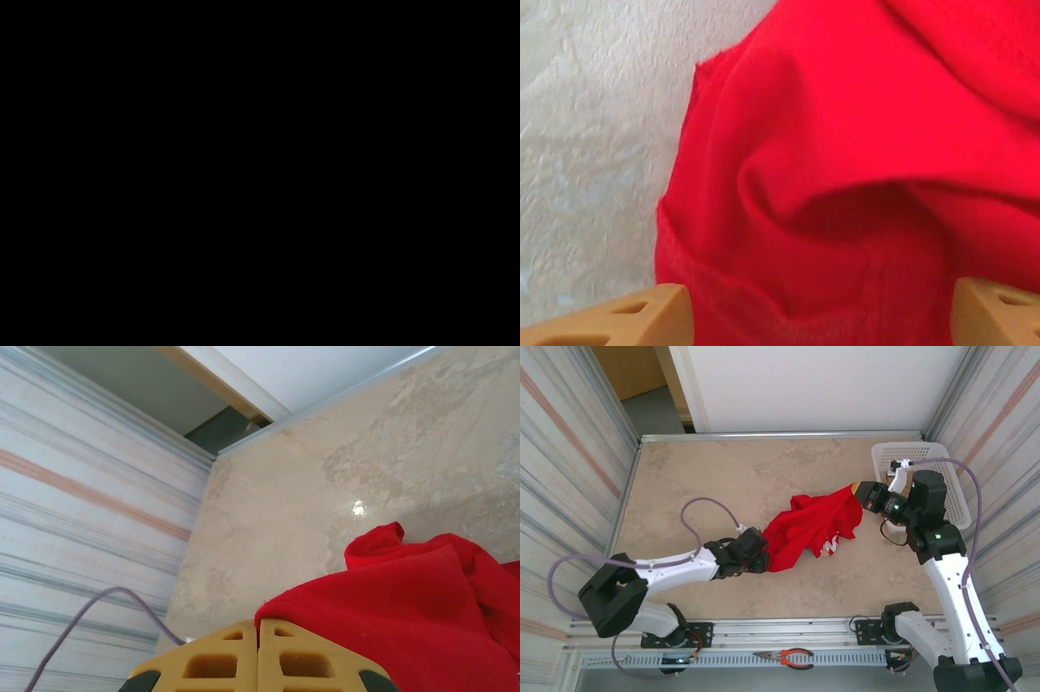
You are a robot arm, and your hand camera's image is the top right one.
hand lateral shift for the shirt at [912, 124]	1.7 cm to the right
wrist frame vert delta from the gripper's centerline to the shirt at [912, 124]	3.7 cm up
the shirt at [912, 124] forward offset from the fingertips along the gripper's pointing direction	0.5 cm
